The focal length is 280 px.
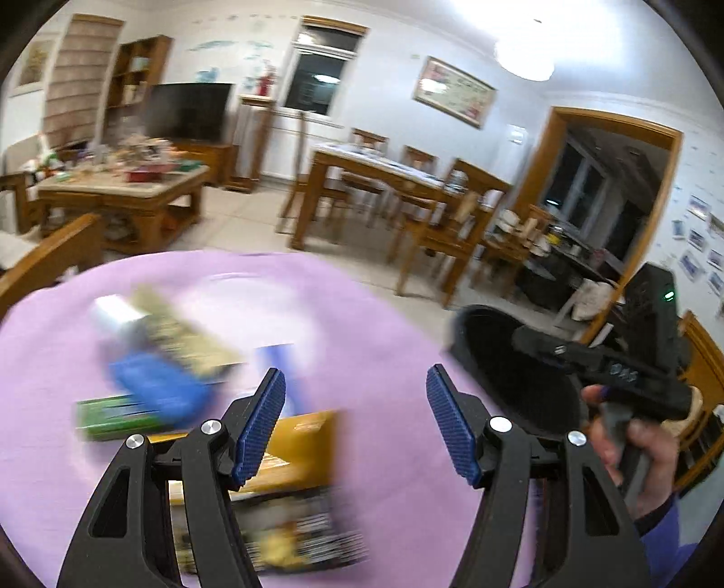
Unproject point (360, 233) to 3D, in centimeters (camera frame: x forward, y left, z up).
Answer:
(274.7, -3.3, 69.4)

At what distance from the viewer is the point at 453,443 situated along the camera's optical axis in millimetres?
85

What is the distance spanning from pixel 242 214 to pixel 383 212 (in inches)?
70.72

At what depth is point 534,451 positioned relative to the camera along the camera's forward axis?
6.5 centimetres

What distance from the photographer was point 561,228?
9.048 feet

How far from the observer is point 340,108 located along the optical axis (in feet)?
9.213

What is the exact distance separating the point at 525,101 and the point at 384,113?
2.080m

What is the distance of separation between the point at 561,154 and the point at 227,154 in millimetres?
4671

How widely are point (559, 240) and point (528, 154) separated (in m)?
1.312

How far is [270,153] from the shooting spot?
118.09 inches

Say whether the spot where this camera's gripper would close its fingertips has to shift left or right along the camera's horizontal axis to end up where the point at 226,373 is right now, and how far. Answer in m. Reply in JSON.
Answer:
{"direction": "left", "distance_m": 0.108}

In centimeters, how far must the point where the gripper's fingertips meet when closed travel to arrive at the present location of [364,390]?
13.5

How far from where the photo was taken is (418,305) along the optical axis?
1.964 m

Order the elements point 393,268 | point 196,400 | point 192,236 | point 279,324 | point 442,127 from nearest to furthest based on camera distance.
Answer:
1. point 196,400
2. point 279,324
3. point 192,236
4. point 393,268
5. point 442,127

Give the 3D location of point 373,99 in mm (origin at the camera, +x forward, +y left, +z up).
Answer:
(2755, -200, 2466)

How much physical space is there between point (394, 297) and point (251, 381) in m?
1.763

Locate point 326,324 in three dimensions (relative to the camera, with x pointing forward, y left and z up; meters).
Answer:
(0.313, 0.034, -0.024)

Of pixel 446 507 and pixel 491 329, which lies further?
pixel 491 329

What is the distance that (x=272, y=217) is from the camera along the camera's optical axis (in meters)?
2.445

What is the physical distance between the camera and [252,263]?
0.361 meters

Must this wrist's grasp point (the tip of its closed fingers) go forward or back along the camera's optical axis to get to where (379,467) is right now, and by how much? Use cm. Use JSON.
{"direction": "forward", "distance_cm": 6.2}

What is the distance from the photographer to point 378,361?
0.290m

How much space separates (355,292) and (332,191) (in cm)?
196.5

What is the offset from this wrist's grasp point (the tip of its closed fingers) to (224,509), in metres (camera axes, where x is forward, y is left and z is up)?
(-0.084, 0.031, -0.014)

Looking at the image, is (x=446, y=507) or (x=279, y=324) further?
(x=279, y=324)

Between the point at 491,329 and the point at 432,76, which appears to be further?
the point at 432,76

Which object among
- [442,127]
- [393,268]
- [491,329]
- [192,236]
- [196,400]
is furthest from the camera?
[442,127]
